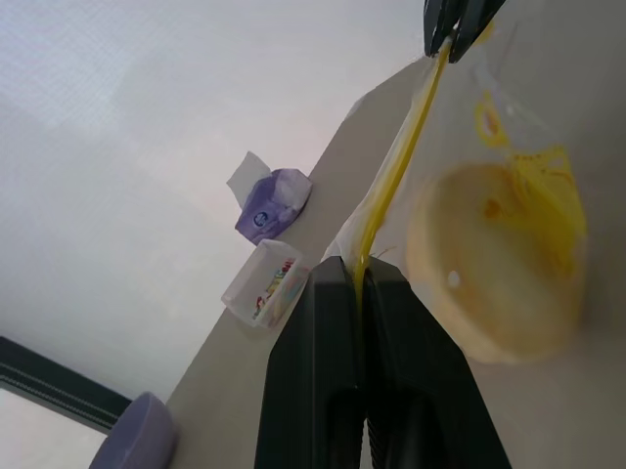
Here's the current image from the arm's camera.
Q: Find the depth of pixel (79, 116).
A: 74.7 cm.
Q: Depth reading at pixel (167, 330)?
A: 84.0 cm.
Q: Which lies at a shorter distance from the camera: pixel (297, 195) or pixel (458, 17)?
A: Pixel (458, 17).
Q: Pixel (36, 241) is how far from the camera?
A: 74.2 cm.
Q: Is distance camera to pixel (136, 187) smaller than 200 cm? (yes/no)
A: Yes.
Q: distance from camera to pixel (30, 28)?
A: 68.5 cm.
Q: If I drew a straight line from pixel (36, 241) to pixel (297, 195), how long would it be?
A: 52.3 cm.
